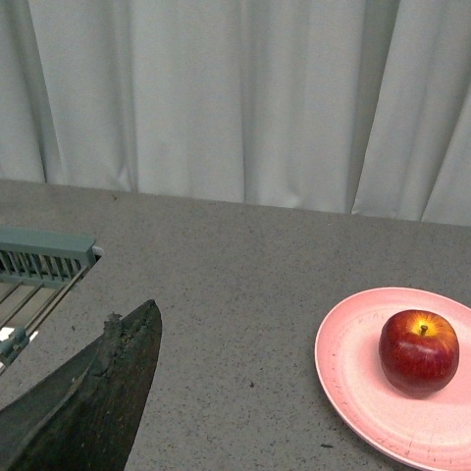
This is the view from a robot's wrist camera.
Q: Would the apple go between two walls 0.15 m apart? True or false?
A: true
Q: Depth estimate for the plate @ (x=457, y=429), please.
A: ~0.374 m
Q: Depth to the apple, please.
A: ~0.368 m
